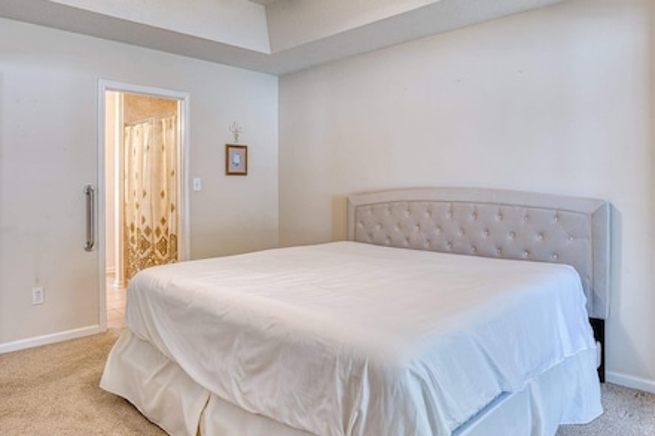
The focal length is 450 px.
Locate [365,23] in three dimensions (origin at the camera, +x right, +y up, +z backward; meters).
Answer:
(0.27, 1.40, -3.13)

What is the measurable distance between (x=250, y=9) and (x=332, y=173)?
1.60 meters

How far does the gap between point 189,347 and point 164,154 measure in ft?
9.87

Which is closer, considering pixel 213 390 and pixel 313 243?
pixel 213 390

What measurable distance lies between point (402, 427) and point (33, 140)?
3195 mm

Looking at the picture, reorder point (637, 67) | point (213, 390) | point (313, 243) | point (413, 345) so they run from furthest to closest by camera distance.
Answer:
point (313, 243) > point (637, 67) > point (213, 390) > point (413, 345)

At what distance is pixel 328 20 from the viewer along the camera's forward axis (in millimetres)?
3309

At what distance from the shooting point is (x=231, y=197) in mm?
4398

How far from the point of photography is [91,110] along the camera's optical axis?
341cm

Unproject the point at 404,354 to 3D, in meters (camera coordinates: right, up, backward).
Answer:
(0.22, -0.40, -1.35)

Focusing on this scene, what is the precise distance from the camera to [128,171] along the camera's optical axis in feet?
17.1

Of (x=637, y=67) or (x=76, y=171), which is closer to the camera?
(x=637, y=67)

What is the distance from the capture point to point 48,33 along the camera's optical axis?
3.15 metres

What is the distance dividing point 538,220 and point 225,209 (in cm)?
275

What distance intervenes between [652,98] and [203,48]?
3169 millimetres

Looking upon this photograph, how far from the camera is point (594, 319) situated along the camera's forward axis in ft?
9.04

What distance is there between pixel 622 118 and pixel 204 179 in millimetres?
3267

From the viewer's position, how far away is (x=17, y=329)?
10.4 feet

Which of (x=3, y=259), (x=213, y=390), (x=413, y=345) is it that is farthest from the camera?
(x=3, y=259)

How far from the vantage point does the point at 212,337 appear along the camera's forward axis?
1.86m

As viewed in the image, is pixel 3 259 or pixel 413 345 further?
pixel 3 259

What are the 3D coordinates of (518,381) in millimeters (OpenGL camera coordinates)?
(706, -601, -1736)

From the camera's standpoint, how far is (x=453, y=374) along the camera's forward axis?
145 centimetres
